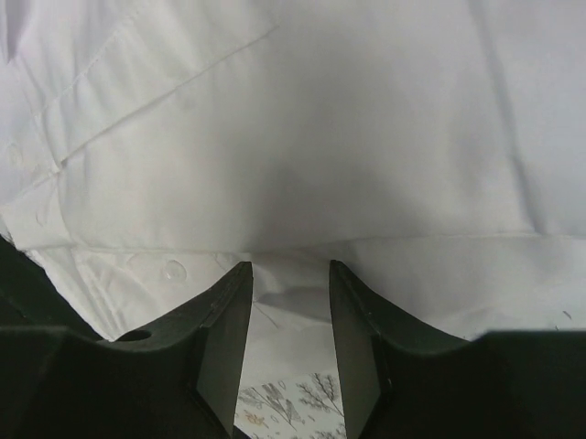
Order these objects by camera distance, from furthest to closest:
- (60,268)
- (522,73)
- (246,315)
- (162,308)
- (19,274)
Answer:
(19,274), (60,268), (162,308), (246,315), (522,73)

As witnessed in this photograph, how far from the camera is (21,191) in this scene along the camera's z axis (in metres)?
0.195

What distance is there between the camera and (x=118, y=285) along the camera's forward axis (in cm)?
19.8

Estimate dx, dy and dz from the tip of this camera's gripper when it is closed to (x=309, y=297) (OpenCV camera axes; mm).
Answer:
(8, 14, 11)

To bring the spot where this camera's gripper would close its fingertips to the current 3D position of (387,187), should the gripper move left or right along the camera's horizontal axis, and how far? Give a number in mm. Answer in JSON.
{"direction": "right", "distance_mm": 34}

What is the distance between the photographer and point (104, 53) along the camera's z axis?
142mm

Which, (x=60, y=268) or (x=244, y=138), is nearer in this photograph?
(x=244, y=138)

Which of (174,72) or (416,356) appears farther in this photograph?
(174,72)

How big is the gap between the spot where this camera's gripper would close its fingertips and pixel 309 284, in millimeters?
14

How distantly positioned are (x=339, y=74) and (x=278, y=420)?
203mm

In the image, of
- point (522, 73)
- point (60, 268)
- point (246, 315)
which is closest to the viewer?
point (522, 73)

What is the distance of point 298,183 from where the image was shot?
13.7 centimetres

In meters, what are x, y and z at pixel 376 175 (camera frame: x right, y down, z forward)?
(0.029, -0.017, 0.125)

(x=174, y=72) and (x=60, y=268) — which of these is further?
(x=60, y=268)

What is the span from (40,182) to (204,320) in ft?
0.517

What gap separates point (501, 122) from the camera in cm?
10.7

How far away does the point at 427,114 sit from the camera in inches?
4.43

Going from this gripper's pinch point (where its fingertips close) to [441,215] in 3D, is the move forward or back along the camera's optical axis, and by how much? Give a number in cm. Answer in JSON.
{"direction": "back", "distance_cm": 2.4}

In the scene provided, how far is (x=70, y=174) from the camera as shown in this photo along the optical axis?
175 millimetres

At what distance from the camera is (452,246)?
5.13 inches

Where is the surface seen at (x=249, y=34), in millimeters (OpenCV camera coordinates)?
(-15, -63, 120)

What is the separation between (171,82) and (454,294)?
0.137 metres

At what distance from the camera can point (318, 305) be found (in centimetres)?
16.1

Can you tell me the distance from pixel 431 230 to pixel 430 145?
0.101ft

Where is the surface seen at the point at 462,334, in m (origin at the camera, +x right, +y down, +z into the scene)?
(0.069, 0.045, 0.146)

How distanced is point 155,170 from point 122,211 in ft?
0.100
